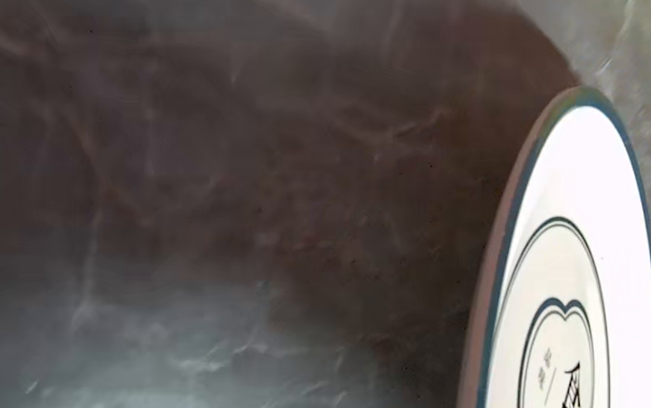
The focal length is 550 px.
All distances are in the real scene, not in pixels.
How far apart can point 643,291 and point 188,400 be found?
0.154m

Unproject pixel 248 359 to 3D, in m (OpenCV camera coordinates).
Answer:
(-0.017, 0.037, 0.148)

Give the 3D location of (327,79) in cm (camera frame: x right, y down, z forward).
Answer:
(0.2, -3.0, 14.8)

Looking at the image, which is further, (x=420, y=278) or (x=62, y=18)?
(x=420, y=278)

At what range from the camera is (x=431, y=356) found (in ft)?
0.576

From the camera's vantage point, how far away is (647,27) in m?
0.209

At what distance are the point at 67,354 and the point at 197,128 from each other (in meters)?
0.051

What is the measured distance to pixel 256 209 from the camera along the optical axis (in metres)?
0.144

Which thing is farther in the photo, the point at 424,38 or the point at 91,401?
the point at 424,38

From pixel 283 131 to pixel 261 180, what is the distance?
0.49 inches

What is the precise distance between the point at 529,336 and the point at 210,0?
0.113m

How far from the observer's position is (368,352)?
16.4 cm

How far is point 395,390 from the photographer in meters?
0.170

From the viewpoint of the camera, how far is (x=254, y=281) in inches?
5.74

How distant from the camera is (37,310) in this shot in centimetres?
12.7

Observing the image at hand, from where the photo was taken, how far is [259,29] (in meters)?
0.139

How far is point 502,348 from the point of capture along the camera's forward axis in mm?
137

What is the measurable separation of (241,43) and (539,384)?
0.118m

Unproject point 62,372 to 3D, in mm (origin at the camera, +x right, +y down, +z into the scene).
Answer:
(-51, 33, 130)

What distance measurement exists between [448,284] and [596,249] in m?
0.050
